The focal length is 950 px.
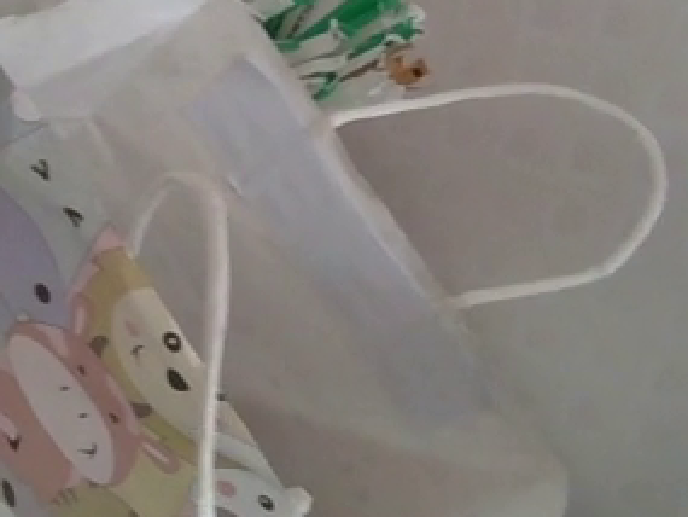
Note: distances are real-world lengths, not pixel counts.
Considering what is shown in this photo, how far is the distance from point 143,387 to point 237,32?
14.1 centimetres

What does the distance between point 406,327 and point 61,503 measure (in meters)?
0.13

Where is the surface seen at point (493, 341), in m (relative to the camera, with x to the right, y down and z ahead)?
(0.117, 0.065, 0.785)

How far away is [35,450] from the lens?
0.29 meters

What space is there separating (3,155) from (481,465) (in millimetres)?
205

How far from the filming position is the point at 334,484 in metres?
0.40

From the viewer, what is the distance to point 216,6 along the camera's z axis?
0.33 metres

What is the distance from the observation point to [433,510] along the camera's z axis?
14.81 inches

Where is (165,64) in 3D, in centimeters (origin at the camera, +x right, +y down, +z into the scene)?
(-6.8, -7.3, 34.8)

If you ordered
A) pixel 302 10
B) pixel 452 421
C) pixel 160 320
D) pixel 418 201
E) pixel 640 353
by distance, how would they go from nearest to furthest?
1. pixel 160 320
2. pixel 452 421
3. pixel 302 10
4. pixel 640 353
5. pixel 418 201

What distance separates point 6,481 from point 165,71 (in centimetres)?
15.6

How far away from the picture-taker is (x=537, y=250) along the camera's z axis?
0.74 metres

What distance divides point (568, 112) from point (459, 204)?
0.379 ft

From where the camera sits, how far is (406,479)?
14.91 inches

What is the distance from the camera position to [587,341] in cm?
74.4

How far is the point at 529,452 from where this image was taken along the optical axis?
13.80 inches

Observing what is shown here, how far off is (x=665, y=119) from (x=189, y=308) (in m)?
0.42

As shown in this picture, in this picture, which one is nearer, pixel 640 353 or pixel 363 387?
pixel 363 387

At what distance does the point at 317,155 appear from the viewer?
338mm

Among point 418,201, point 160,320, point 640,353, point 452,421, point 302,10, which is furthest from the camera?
point 418,201

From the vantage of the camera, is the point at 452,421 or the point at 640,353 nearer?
the point at 452,421

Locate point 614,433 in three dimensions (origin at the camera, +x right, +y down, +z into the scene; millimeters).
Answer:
(201, 130, 754)
